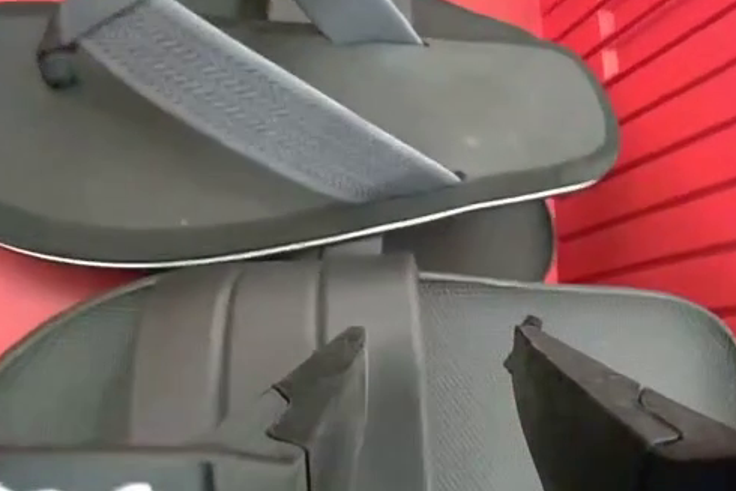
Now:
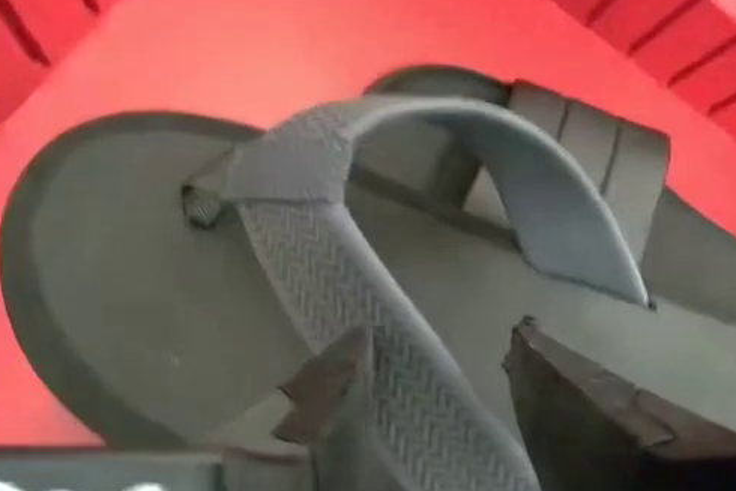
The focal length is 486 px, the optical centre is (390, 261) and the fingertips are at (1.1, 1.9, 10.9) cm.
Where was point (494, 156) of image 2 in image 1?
out of view
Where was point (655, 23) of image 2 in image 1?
out of view
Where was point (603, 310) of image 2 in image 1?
[394, 56]
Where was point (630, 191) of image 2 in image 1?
out of view
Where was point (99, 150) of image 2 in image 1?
out of view
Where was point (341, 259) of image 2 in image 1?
[192, 40]
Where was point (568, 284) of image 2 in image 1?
[363, 46]
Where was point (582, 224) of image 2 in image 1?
out of view
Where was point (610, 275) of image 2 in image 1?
[387, 28]
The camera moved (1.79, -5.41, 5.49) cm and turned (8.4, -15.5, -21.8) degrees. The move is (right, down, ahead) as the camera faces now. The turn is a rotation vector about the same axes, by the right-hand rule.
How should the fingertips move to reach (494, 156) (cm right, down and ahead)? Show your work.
In image 1: out of view, so can't triangulate
Depth by eye ≈ 13.7 cm
Right of the camera = (x − centre x) × depth ÷ focal length = (494 − 390) × 13.7 ÷ 486 = 2.9 cm
Down from the camera = (y − centre y) × depth ÷ focal length = (156 − 261) × 13.7 ÷ 486 = -3.0 cm
Offset = (right, down, depth) − fingertips = (2.9, -3.0, 13.7) − (1.1, 1.9, 10.9) = (1.8, -4.9, 2.8) cm
Between the fingers? no
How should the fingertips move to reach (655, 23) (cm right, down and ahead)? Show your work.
In image 1: out of view, so can't triangulate
Depth by eye ≈ 25.8 cm
Right of the camera ≈ 14.3 cm
Down from the camera ≈ -12.8 cm
Offset = (right, down, depth) − fingertips = (14.3, -12.8, 25.8) − (1.1, 1.9, 10.9) = (13.2, -14.7, 14.9) cm
Between the fingers? no
